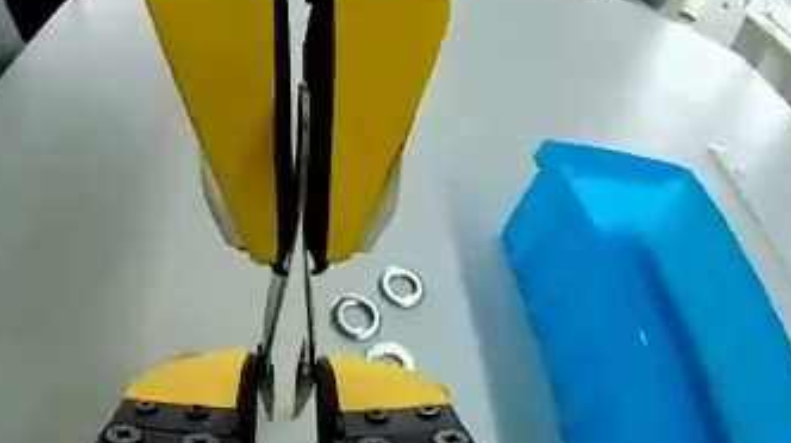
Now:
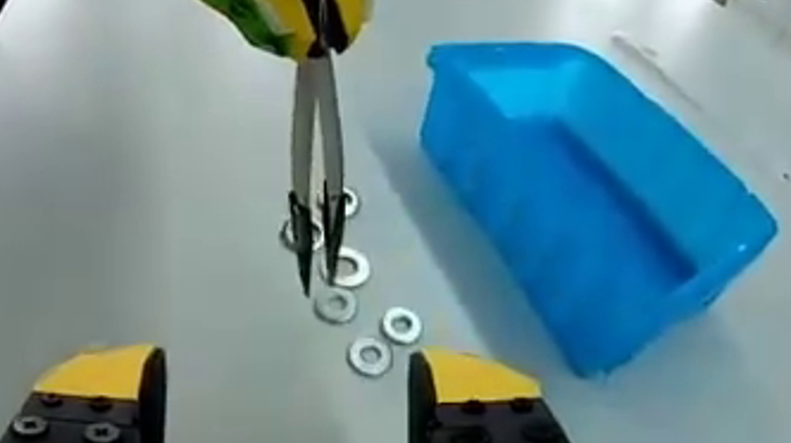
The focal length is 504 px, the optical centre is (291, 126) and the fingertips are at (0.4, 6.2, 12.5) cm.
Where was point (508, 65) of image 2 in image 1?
[612, 176]
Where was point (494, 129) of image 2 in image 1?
[580, 241]
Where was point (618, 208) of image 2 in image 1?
[677, 356]
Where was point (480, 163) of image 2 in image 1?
[557, 279]
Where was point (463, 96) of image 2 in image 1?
[561, 204]
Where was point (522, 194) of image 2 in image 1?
[591, 323]
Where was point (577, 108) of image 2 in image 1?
[664, 231]
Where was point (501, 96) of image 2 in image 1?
[595, 205]
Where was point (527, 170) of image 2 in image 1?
[602, 294]
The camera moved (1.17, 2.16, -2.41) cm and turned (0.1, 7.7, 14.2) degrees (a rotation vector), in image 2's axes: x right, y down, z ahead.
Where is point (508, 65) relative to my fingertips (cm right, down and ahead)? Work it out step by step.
Match in image 1: (612, 176)
Lens distortion: significant, but it mostly cancels in the depth
Corrected for the turn = (612, 176) rotated by (-0.1, -7.7, -14.2) degrees = (527, 107)
Shift in y = 107 - 65 = 42 px
Pixels from centre = 107 - 126 = -19 px
Depth = (focal length × move down - pixels from centre × move ahead) / shift = (504 × 2.16 - (-19) × (-2.41)) / 42 = (1088.64 - 45.79) / 42 = 1042.85 / 42 = 24.8 cm
Right of the camera ≈ 11.5 cm
Down from the camera ≈ -3.3 cm
From the fingertips = (right, down, depth) - fingertips = (11.5, -3.3, 24.8) - (0.4, 6.2, 12.5) = (11.1, -9.5, 12.3) cm
Is that point where the fingertips would close? no
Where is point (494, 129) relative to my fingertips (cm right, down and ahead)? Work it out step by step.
Match in image 1: (580, 241)
Lens distortion: too large to triangulate
Depth by eye ≈ 19.6 cm
Right of the camera ≈ 8.4 cm
Down from the camera ≈ 0.1 cm
From the fingertips = (right, down, depth) - fingertips = (8.4, 0.1, 19.6) - (0.4, 6.2, 12.5) = (8.0, -6.1, 7.1) cm
Is that point where the fingertips would close? no
